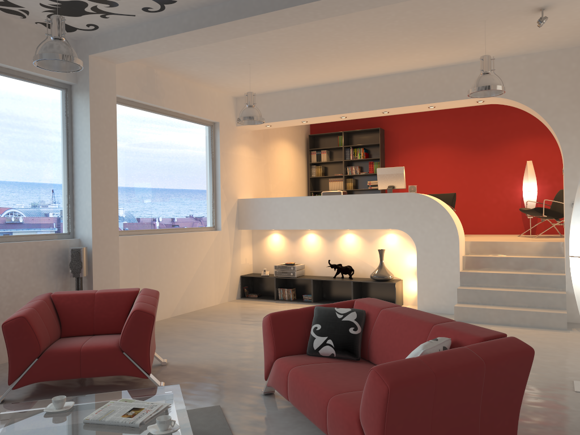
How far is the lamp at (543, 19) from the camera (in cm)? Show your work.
Endpoints: (543, 9), (537, 26)
Actual size ≈ 18.6 cm
Size in the image = sqrt((543 - 537)^2 + (26 - 9)^2) = 18 px
Focal length ≈ 500 px
Depth = focal length * actual size / size in the image = 500 * 18.6 / 18 = 516.7 cm
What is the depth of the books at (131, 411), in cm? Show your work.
Endpoints: (83, 422), (169, 405)
Actual size ≈ 50.2 cm
Size in the image = sqrt((169 - 83)^2 + (422 - 405)^2) = 88 px
Depth = focal length * actual size / size in the image = 500 * 50.2 / 88 = 285.2 cm
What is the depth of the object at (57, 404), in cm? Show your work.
Endpoints: (44, 408), (73, 405)
Actual size ≈ 17.6 cm
Size in the image = sqrt((73 - 44)^2 + (408 - 405)^2) = 29 px
Depth = focal length * actual size / size in the image = 500 * 17.6 / 29 = 303.4 cm
